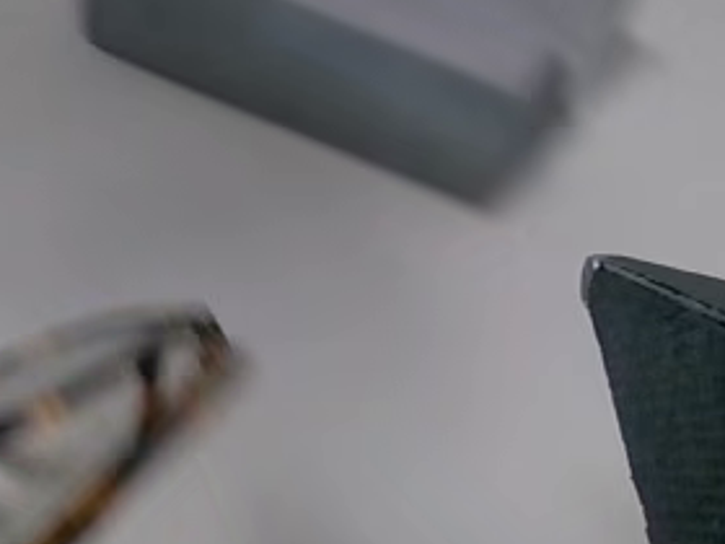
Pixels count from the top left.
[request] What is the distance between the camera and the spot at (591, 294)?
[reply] approximately 0.105 metres
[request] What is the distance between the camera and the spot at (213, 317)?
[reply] approximately 0.245 metres
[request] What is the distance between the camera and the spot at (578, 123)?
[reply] approximately 0.336 metres
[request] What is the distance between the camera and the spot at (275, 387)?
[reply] approximately 0.231 metres
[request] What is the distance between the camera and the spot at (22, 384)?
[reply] approximately 0.221 metres
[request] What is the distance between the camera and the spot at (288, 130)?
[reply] approximately 0.316 metres
